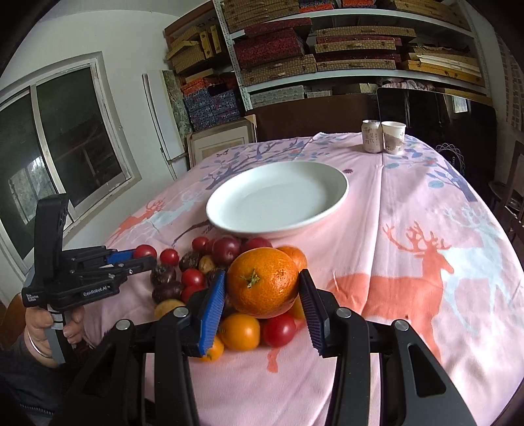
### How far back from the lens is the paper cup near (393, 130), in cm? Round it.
41 cm

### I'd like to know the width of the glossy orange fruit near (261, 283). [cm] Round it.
4 cm

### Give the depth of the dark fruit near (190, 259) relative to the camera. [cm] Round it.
27 cm

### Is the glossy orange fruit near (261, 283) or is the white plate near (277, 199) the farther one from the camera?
the white plate

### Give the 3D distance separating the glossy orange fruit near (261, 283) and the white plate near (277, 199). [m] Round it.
0.29 m

